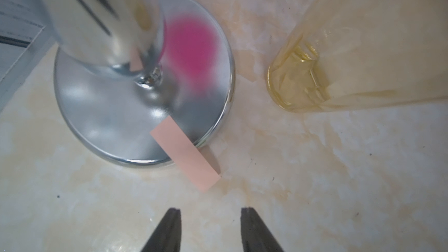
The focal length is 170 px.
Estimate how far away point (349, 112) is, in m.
0.171
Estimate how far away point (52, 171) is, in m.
0.147
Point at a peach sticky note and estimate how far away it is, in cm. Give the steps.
Location: (185, 155)
Edge pixels: (159, 123), (211, 186)
Size in the image = sqrt((211 - 159)^2 + (186 - 123)^2) = 82 px
Real size: about 6.5 cm
Distance from the camera = focal length * real size / size in the image = 170 * 6.5 / 82 = 13.5 cm
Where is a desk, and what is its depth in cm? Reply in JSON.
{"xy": [301, 178], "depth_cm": 16.1}
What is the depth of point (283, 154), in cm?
16.2
